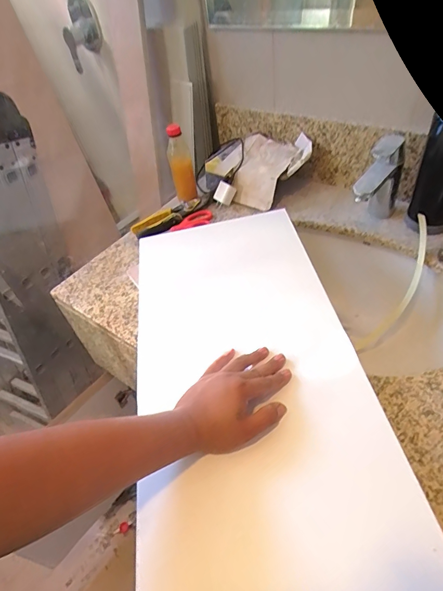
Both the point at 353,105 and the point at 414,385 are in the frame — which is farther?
the point at 353,105

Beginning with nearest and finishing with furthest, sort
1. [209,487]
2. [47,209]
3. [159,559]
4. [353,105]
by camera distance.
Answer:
[159,559], [209,487], [353,105], [47,209]

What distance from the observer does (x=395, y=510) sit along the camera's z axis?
1.238 ft

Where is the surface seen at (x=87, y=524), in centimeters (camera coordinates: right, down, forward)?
(-39.3, 66.8, 108.0)

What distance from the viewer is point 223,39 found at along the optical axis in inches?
32.94

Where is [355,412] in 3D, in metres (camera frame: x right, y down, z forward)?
(0.163, 0.142, 0.450)

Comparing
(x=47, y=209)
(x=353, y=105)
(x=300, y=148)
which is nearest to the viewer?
(x=353, y=105)

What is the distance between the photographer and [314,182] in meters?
0.885

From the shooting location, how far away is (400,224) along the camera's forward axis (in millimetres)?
745

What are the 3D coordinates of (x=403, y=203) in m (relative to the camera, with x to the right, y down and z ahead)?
(0.380, -0.193, 0.773)

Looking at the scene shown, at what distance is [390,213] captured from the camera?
2.480 feet

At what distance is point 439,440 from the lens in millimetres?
452

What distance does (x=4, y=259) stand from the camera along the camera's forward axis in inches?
37.64

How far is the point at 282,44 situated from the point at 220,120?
0.723 feet

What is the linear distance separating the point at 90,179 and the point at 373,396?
30.69 inches

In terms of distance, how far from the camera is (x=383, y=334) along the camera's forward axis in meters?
0.767

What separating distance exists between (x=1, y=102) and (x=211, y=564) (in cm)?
95.5

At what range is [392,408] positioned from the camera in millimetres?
486

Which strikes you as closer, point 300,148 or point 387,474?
point 387,474

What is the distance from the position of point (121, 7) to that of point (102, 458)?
1.019m

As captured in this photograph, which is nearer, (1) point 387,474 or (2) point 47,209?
(1) point 387,474

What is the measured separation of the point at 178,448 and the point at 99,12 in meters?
1.157

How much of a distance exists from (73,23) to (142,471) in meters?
1.144
